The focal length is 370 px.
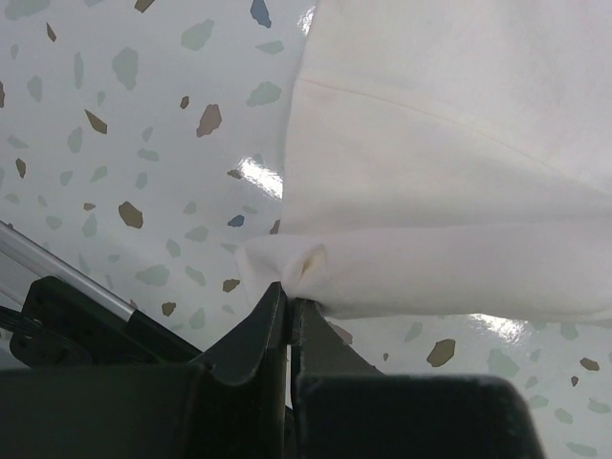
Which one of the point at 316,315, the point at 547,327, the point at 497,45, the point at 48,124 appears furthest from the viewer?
the point at 48,124

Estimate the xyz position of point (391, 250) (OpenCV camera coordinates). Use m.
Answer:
(0.041, 0.009, 0.194)

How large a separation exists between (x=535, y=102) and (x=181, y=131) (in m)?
0.188

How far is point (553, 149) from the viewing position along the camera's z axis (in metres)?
0.181

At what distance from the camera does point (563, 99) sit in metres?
0.176

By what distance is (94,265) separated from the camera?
0.815ft

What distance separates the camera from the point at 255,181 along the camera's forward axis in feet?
0.703

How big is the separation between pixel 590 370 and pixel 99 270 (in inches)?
11.93

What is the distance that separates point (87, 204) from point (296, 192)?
140 millimetres

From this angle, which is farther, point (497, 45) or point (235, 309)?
point (235, 309)

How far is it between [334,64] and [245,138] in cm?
6.2

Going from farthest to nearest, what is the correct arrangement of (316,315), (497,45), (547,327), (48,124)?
(48,124) > (547,327) > (497,45) > (316,315)

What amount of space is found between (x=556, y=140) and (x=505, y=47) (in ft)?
0.168

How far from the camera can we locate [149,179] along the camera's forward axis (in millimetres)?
227

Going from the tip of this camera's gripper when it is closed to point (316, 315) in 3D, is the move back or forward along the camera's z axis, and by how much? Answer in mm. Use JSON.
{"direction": "back", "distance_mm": 40}

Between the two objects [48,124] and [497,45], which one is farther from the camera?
[48,124]

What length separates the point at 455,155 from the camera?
0.190 m

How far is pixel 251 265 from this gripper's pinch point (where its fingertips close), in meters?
0.076

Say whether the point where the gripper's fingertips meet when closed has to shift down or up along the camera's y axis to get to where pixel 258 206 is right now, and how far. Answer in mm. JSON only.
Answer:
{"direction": "up", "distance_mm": 40}

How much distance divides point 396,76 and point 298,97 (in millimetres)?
51

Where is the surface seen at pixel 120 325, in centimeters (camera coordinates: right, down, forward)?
(-12.9, 6.3, 24.9)

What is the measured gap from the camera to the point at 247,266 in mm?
220

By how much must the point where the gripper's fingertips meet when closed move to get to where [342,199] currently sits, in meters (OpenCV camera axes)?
(0.025, -0.043, 0.057)

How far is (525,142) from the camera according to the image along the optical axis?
183 millimetres

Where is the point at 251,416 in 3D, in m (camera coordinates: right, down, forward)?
(-0.008, 0.025, 0.050)

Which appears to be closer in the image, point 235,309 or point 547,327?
point 547,327

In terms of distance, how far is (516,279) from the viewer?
19.2cm
